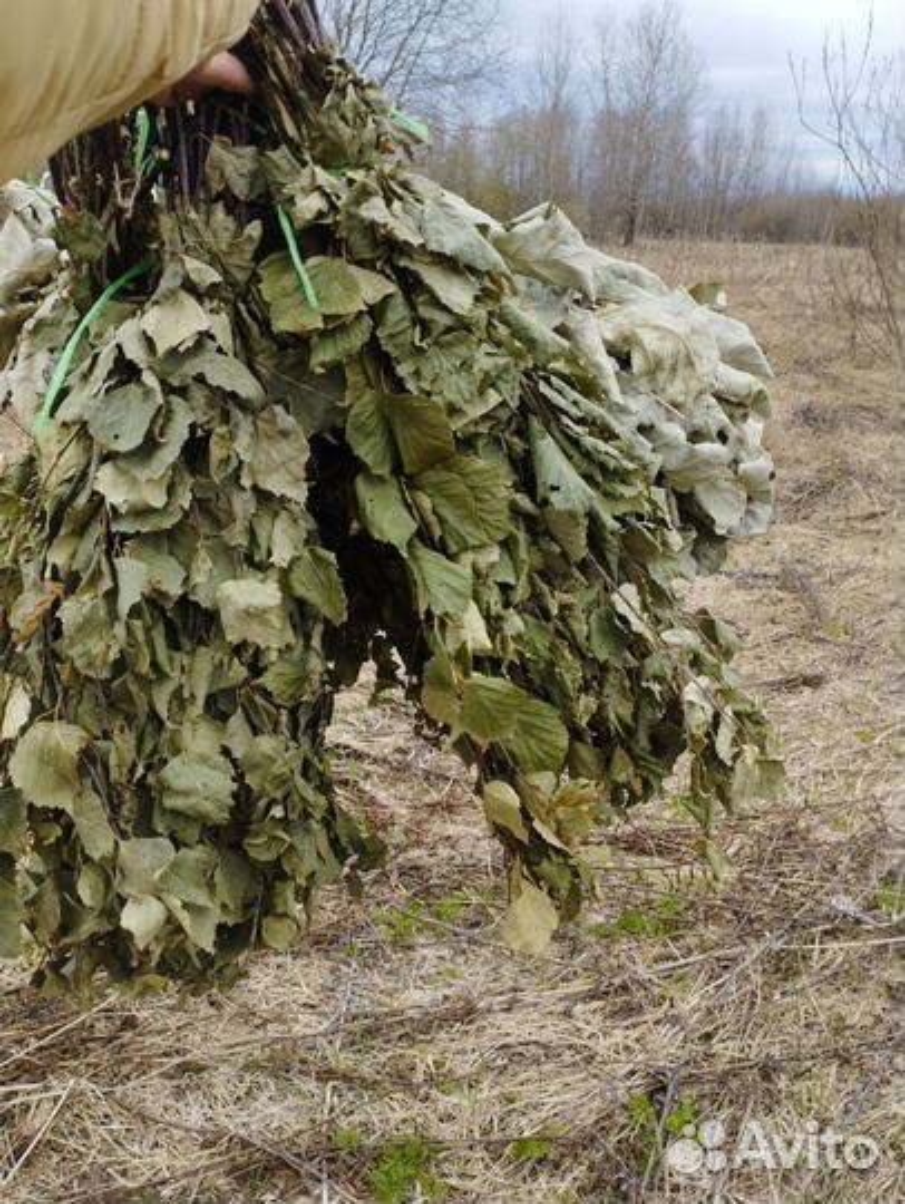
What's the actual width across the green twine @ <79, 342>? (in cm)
0.5cm
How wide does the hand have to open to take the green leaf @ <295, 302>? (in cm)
3.9cm
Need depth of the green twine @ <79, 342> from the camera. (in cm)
109.8cm
